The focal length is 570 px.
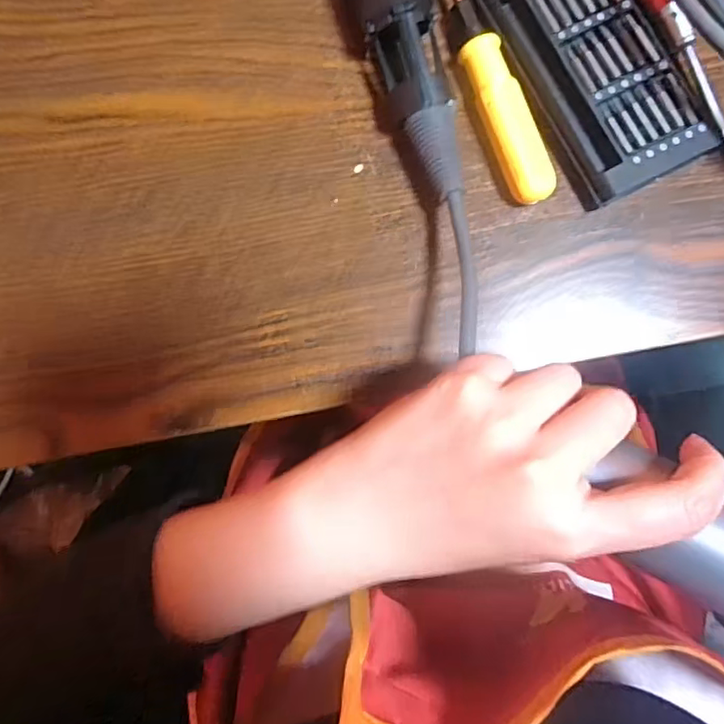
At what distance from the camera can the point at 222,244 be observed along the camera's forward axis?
27.4 centimetres

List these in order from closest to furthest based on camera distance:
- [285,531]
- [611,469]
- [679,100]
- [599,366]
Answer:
[611,469], [285,531], [679,100], [599,366]

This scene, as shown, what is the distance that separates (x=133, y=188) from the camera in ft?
0.901

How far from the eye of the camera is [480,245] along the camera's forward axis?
0.902ft

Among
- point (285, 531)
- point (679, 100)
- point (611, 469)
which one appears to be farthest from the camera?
point (679, 100)

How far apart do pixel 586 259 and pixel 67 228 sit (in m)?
0.253

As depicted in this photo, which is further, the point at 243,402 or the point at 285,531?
the point at 243,402

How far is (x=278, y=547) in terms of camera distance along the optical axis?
22.2cm

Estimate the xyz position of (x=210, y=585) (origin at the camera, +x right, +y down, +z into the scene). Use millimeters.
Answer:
(-58, 84, 226)

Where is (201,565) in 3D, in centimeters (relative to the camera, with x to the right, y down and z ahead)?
(-6.2, 7.8, 22.7)

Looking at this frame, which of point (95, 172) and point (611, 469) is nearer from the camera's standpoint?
point (611, 469)

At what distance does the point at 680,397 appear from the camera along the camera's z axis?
1.673ft

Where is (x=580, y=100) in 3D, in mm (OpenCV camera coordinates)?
(103, -124, 264)

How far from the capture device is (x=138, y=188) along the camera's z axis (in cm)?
27.4

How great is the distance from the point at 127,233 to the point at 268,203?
0.071m

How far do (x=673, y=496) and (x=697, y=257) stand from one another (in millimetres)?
146

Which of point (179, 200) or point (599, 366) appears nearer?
point (179, 200)

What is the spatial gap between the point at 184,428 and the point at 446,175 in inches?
6.63

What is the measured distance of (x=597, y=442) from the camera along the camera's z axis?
192 millimetres

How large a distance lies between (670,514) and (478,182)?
16.9 centimetres

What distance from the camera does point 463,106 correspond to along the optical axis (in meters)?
0.277

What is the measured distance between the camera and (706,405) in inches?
19.43

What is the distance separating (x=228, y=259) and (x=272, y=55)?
108 mm
